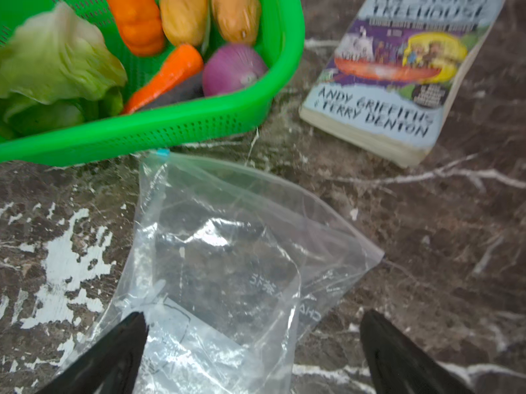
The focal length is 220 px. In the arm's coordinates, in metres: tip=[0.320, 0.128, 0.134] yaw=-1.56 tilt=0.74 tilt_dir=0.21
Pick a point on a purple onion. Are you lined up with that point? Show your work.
Purple onion: at (235, 67)
Spot straight below the gripper: (273, 285)
Gap right in the picture ≈ -0.027 m
Gap up in the picture ≈ 0.194 m
Picture right, in the arm's axes = (cos(yaw), sin(yaw)) = (cos(-1.56), sin(-1.56)) = (0.011, -1.000)
Picture up, in the arm's axes = (-sin(yaw), cos(yaw)) = (1.000, 0.011)
Move = gap right * picture right + gap up * picture up = -0.027 * (0.011, -1.000) + 0.194 * (1.000, 0.011) = (0.194, 0.029) m
Target = tip + move = (0.320, 0.128) + (0.194, 0.029) = (0.514, 0.157) m
Length of the move = sqrt(0.194^2 + 0.029^2) = 0.196 m
Lined up (within 0.02 m)? 0.196 >= 0.02, so no
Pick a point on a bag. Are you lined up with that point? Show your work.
Bag: at (246, 257)
Spot straight below the gripper: (273, 285)
Gap right in the picture ≈ -0.029 m
Gap up in the picture ≈ 0.025 m
Picture right, in the arm's axes = (cos(yaw), sin(yaw)) = (cos(-1.56), sin(-1.56)) = (0.011, -1.000)
Picture up, in the arm's axes = (-sin(yaw), cos(yaw)) = (1.000, 0.011)
Move = gap right * picture right + gap up * picture up = -0.029 * (0.011, -1.000) + 0.025 * (1.000, 0.011) = (0.025, 0.029) m
Target = tip + move = (0.320, 0.128) + (0.025, 0.029) = (0.345, 0.157) m
Length of the move = sqrt(0.025^2 + 0.029^2) = 0.038 m
Lined up (within 0.02 m)? 0.038 >= 0.02, so no
